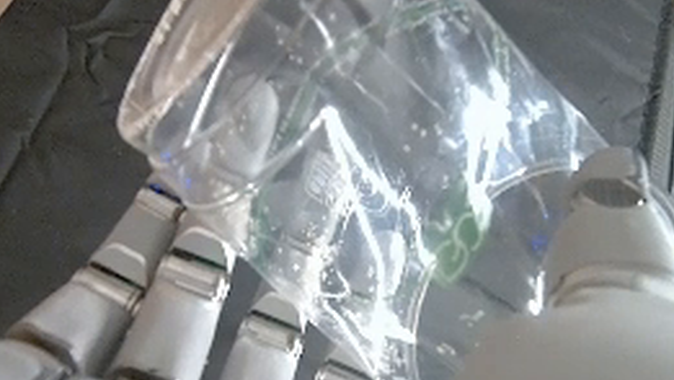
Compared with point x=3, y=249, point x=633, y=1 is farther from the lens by 0.59 m.
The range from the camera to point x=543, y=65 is 0.94 m.
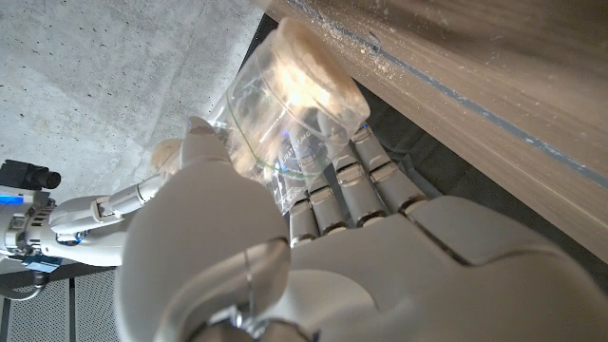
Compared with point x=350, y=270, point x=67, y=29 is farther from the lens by 0.58 m.
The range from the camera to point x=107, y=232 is 0.21 m.
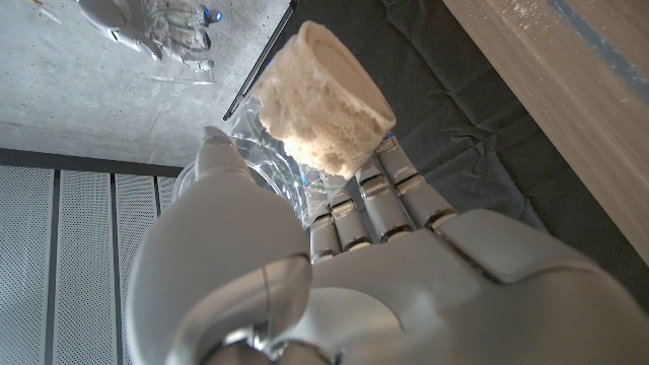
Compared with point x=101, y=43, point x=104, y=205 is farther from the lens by 0.37 m.
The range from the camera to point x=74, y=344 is 0.90 m.
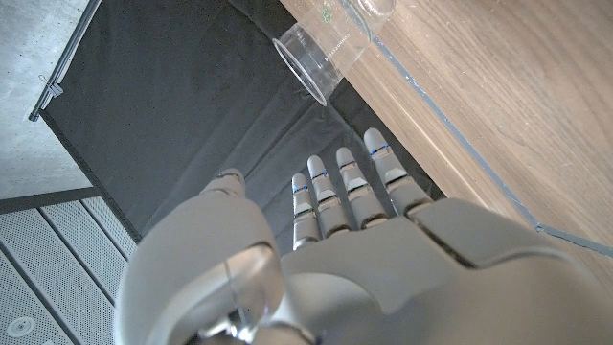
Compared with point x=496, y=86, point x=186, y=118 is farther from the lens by 0.49 m.
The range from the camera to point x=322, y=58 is 0.23 m.
